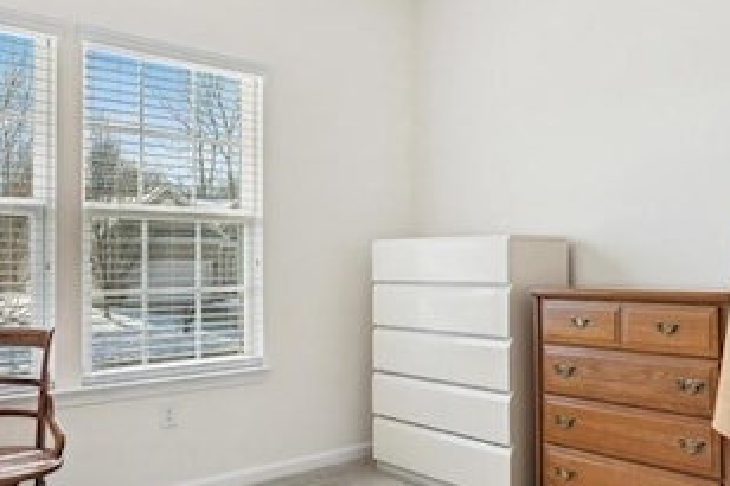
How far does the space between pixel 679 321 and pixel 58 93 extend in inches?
112

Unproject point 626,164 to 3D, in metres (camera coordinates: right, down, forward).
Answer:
(1.30, -0.39, 3.26)

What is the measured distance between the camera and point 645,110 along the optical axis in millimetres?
3193

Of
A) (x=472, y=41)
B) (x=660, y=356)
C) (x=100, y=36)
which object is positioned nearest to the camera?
(x=660, y=356)

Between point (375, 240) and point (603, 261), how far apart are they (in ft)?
4.50

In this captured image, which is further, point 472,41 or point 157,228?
point 472,41

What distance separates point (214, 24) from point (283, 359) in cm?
184

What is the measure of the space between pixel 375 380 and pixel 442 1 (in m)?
2.42

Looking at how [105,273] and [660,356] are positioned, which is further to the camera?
[105,273]

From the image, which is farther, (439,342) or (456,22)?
(456,22)

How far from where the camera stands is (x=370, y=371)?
4088mm

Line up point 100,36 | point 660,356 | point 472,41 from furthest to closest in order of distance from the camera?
point 472,41 > point 100,36 > point 660,356

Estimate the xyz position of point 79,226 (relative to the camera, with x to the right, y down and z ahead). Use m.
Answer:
(-1.31, -0.08, 3.08)

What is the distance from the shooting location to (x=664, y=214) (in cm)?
311

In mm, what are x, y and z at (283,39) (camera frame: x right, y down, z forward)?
(-459, -1152, 3772)

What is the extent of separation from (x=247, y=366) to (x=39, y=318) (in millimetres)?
1076

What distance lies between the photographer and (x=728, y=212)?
289 centimetres

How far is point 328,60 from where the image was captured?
3.97 meters

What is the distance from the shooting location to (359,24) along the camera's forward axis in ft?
13.5

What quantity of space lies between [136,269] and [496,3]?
2.52 metres

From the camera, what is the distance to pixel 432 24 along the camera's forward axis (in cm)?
433

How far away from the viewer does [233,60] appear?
3554mm

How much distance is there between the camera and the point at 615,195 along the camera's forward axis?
3.31 metres
